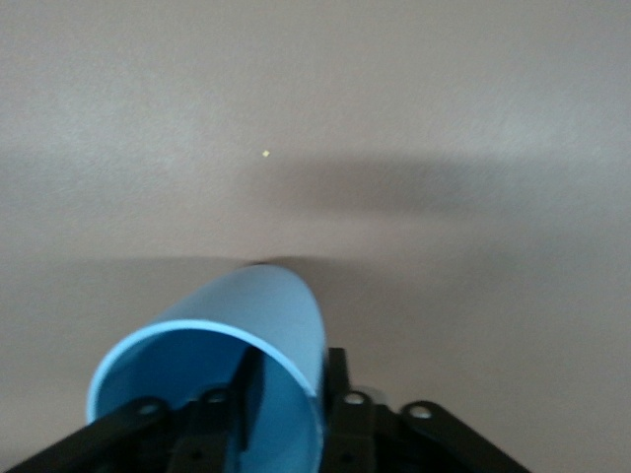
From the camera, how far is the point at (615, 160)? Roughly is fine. 0.22 meters
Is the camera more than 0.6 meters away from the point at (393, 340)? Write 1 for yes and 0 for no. 0
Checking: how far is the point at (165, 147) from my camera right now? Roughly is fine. 0.20 meters
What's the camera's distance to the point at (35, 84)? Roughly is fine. 0.19 meters
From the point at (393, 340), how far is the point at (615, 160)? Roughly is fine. 0.17 meters
